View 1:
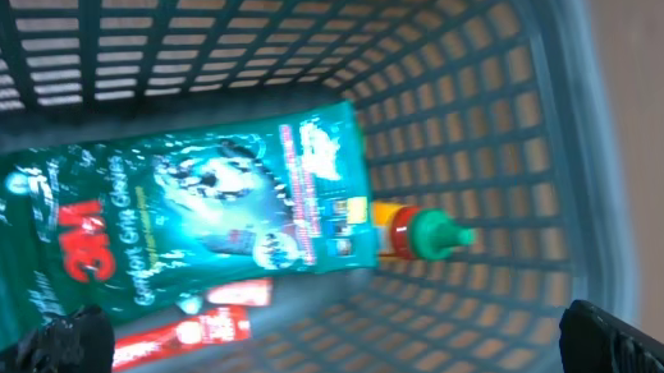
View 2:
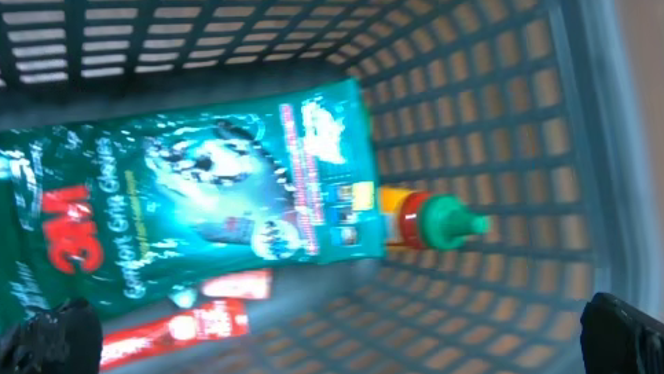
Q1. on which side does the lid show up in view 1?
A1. right

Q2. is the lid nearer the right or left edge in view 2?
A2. right

